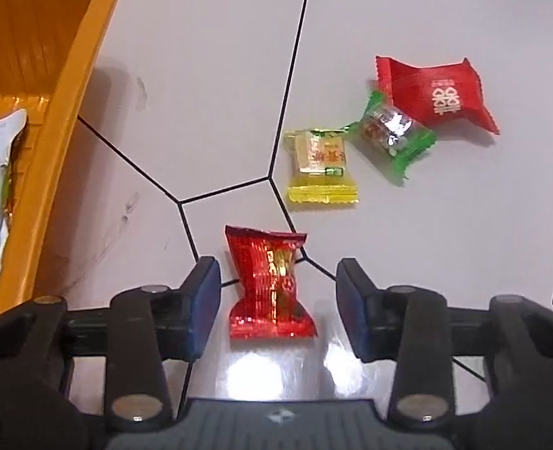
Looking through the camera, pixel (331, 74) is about 27.1 cm away.
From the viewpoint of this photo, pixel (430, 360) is 7.8 cm away.
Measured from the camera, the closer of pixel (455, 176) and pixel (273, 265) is pixel (273, 265).
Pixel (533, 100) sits 27.3 cm from the camera.
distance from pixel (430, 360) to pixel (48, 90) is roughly 24.5 cm
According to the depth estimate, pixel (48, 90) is 24.3 cm from the camera.
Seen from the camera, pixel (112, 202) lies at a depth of 22.3 cm.
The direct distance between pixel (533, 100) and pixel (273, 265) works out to 20.5 cm.
